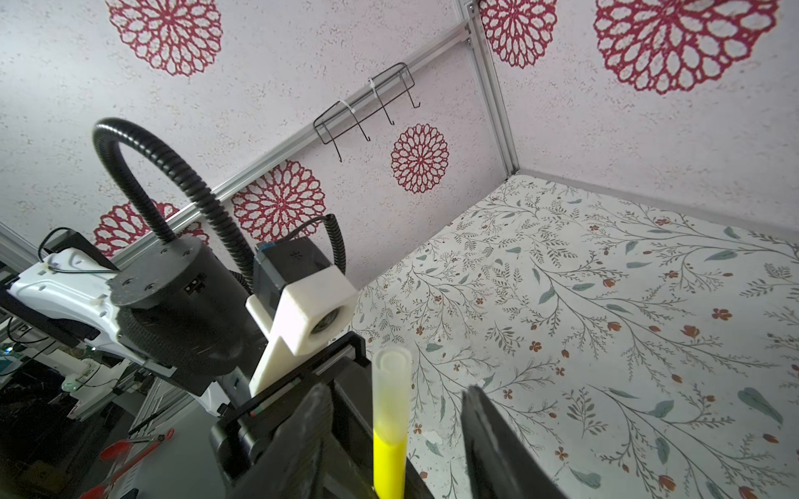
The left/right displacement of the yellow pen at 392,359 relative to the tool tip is 2 millimeters left.
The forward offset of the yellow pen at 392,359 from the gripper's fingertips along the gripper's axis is 18 millimeters.
